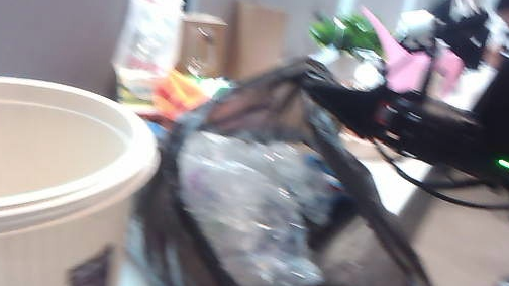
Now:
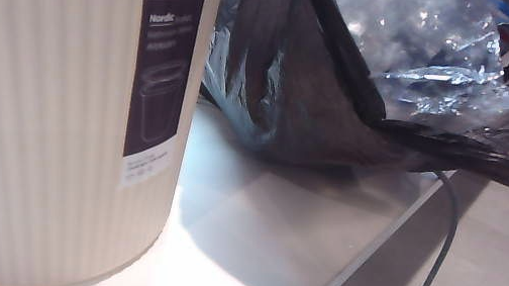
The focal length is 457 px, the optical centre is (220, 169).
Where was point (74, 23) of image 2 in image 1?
out of view
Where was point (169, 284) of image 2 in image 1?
out of view
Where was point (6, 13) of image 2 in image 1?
out of view
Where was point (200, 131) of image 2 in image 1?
[131, 285]
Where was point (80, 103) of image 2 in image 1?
out of view
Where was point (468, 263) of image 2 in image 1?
out of view
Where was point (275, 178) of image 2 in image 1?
out of view
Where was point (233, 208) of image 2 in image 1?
out of view
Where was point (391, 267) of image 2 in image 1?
out of view
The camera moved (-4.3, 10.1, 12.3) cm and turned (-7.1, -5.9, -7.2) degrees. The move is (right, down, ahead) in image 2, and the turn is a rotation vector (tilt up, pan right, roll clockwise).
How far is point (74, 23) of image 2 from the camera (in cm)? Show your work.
In image 1: out of view, so can't triangulate
Estimated depth ≈ 18.6 cm
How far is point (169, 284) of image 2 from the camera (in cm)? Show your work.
In image 1: out of view, so can't triangulate
Estimated depth ≈ 30.1 cm
